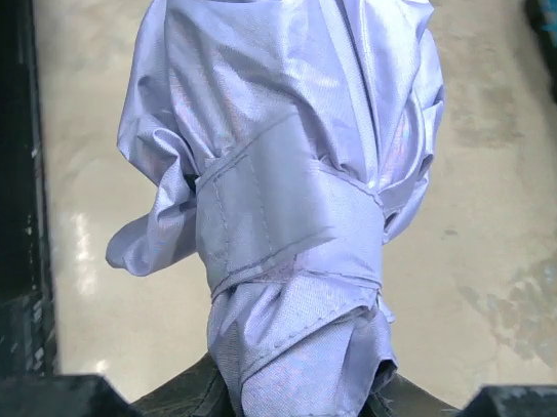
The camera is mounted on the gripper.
Q1. Let me check the distance from pixel (231, 29) to pixel (332, 278).
[a] 17 millimetres [b] 59 millimetres [c] 9 millimetres [d] 32 millimetres
A1. b

Q2. I want to know how far pixel (332, 278) is from the camera.
[a] 91 millimetres [b] 169 millimetres [c] 49 millimetres
A2. a

Q3. I'd like to know which is nearer the camera: pixel (83, 154) or pixel (231, 29).
[a] pixel (83, 154) [b] pixel (231, 29)
A3. b

